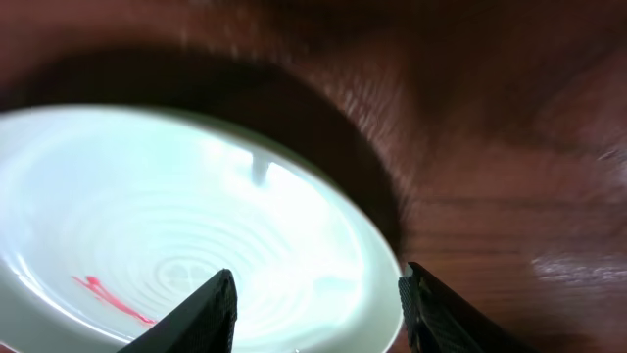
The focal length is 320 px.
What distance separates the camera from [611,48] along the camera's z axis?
8.6 cm

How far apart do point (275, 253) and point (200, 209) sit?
36 mm

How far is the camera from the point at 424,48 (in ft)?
0.287

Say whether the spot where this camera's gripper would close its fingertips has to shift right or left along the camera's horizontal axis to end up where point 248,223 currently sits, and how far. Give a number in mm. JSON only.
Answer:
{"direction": "left", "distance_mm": 24}

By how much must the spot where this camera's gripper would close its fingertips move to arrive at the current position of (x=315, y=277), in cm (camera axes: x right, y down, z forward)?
(0.3, 1.1, 4.7)

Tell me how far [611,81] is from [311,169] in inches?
3.64

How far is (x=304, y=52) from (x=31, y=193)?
0.117 meters

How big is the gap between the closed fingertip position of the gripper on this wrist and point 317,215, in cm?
3.2

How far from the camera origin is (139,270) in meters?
0.144

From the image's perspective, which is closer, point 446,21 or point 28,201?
point 446,21

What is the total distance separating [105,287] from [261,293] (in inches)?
3.01

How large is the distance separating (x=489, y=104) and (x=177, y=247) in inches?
5.05

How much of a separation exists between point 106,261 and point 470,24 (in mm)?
166

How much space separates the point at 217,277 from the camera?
8.7cm

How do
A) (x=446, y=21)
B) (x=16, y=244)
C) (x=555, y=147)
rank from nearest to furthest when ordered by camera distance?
1. (x=446, y=21)
2. (x=555, y=147)
3. (x=16, y=244)

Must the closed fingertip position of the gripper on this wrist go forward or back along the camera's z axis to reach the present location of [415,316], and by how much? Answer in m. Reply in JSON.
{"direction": "back", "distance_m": 0.024}

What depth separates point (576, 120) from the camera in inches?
3.88

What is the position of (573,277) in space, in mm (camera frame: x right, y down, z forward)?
(119, 46, 142)

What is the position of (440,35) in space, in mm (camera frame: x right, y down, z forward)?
(35, -38, 85)

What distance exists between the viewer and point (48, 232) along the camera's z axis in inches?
5.23

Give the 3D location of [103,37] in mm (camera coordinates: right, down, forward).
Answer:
(-58, -38, 88)

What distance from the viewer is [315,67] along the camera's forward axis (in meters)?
0.091

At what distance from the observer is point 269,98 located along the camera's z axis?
3.81 inches

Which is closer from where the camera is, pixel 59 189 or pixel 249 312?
pixel 59 189

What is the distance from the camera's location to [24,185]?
0.118 meters

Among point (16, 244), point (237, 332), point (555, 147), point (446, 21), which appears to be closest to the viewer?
point (446, 21)

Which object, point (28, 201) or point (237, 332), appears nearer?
point (28, 201)
